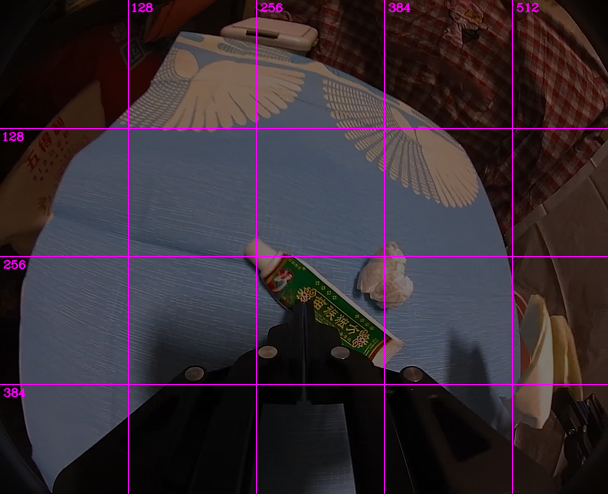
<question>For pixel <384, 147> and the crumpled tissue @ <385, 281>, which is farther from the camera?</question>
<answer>Pixel <384, 147>.</answer>
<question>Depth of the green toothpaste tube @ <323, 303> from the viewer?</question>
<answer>0.12 meters.</answer>
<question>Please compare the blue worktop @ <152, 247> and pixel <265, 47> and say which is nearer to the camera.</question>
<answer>The blue worktop @ <152, 247>.</answer>
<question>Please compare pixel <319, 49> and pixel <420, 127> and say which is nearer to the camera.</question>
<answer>Pixel <420, 127>.</answer>
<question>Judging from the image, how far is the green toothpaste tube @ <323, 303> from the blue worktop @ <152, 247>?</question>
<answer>0.11 meters.</answer>
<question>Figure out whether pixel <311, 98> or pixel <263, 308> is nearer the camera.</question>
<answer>Pixel <263, 308>.</answer>
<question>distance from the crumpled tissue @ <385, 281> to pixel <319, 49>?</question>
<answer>0.61 meters.</answer>
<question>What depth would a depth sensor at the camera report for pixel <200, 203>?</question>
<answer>0.14 meters.</answer>
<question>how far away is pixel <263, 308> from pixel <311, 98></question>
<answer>0.23 meters.</answer>
